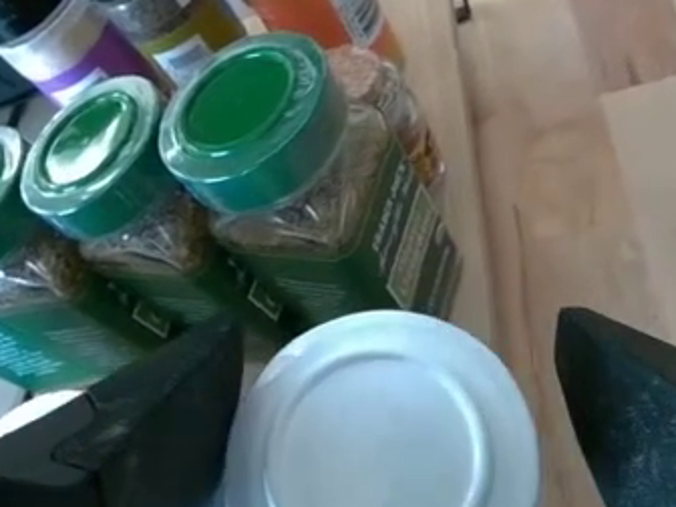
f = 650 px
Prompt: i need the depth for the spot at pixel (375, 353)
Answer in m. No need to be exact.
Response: The camera is 0.09m from the spot at pixel (375, 353).

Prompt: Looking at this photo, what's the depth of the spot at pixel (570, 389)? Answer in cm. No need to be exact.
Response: It's 10cm away.

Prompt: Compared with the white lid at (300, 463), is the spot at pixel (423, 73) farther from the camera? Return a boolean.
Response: true

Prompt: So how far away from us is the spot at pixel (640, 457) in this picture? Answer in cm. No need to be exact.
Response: Its depth is about 8cm.

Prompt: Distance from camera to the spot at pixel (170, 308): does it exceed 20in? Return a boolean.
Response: false

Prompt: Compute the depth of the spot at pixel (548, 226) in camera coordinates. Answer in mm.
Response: The camera is 269mm from the spot at pixel (548, 226).

